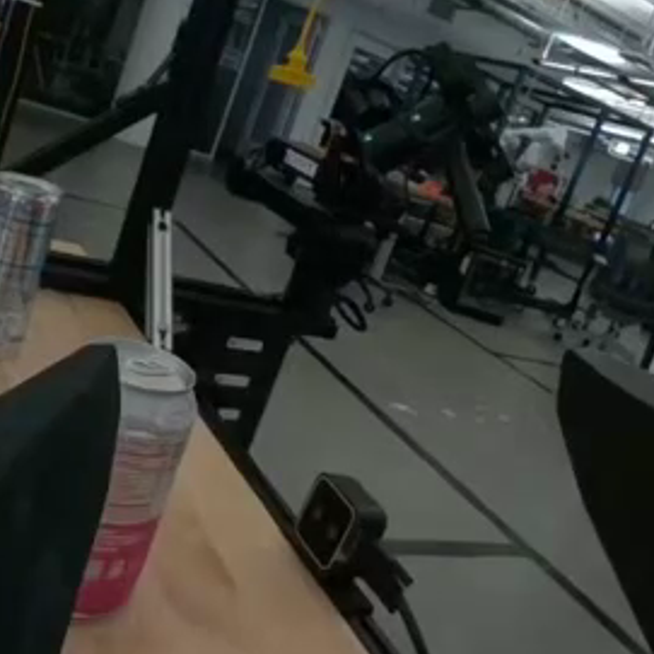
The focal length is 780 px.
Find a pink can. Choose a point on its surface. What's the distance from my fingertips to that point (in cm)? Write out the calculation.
Where the fingertips would meet: at (360, 393), depth ≈ 11.0 cm
Pink can: at (133, 483), depth ≈ 35.0 cm
Forward = object depth - fingertip depth = 35.0 - 11.0 = 24.0 cm
Right of the fingertips ≈ -7.9 cm
Down from the fingertips ≈ 8.3 cm
Distance = √(forward² + right² + down²) = √(24.0² + (-7.9)² + 8.3²) = 26.6 cm
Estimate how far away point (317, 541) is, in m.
0.477
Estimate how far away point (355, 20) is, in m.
4.980
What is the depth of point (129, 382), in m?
0.347
